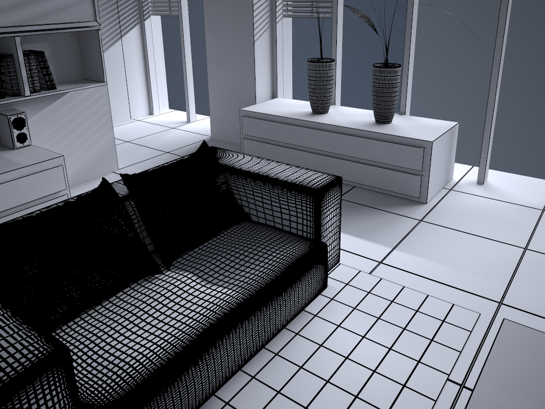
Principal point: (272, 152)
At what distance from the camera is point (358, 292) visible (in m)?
2.29

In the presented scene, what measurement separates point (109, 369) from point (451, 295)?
1.59 metres

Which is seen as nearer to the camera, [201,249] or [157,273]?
[157,273]

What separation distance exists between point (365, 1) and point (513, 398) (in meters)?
14.1

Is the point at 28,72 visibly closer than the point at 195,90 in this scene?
Yes

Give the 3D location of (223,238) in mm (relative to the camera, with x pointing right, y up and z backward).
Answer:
(-231, -411, -2228)

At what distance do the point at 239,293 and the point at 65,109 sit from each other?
237cm

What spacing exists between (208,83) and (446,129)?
2.33m

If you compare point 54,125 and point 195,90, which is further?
point 195,90

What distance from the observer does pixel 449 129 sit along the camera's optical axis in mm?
3339

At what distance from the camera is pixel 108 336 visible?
159 centimetres

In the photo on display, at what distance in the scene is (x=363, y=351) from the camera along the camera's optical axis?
1.91m

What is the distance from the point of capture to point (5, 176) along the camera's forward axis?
8.80 ft

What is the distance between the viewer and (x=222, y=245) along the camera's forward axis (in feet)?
7.10

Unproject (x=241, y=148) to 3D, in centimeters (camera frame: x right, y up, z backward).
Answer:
(-28, 3, -415)

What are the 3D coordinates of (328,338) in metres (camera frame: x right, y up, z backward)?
(0.24, -0.79, -1.98)

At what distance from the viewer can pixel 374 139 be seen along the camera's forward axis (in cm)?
331

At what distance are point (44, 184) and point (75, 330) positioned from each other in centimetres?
147

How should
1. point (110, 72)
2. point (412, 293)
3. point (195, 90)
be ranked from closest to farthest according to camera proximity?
point (412, 293) → point (110, 72) → point (195, 90)

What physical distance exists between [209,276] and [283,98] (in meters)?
2.73

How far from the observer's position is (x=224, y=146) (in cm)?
453

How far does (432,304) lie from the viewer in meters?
2.19

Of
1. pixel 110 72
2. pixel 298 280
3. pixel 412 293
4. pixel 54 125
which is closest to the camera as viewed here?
pixel 298 280
